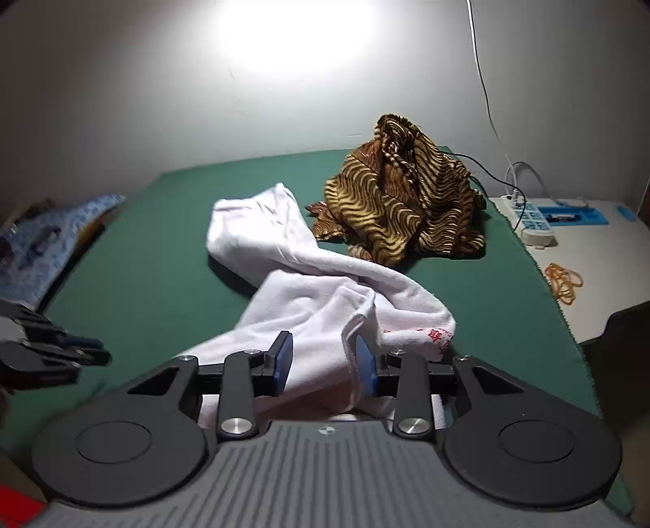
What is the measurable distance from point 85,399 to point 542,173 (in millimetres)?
1108

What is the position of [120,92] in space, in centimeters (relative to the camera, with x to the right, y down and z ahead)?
(-57.5, -48.3, 58.3)

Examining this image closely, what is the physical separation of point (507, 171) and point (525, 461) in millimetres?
876

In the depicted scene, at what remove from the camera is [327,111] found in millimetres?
655

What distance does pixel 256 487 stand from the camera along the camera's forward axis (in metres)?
0.040

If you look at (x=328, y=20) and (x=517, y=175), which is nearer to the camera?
(x=328, y=20)

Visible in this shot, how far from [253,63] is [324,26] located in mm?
185

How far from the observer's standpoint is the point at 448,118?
645 mm

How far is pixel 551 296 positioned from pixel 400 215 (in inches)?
8.84

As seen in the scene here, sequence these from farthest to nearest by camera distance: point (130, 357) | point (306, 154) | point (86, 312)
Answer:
1. point (306, 154)
2. point (86, 312)
3. point (130, 357)

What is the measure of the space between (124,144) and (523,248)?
0.990m

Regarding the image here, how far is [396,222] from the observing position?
1.247 ft

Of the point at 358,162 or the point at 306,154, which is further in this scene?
the point at 306,154

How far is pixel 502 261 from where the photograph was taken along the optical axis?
1.176 ft

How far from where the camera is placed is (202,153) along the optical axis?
2.366 ft

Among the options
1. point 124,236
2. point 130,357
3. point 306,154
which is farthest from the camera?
point 306,154

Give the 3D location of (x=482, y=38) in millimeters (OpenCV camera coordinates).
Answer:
(360, -539, 494)

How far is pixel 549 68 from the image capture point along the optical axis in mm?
502

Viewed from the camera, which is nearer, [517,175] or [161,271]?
[161,271]

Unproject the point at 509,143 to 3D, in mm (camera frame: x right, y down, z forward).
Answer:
(483, -334, 665)

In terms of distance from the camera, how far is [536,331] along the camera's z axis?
0.273m

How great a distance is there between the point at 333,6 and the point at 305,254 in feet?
1.918

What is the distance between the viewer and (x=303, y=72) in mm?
590
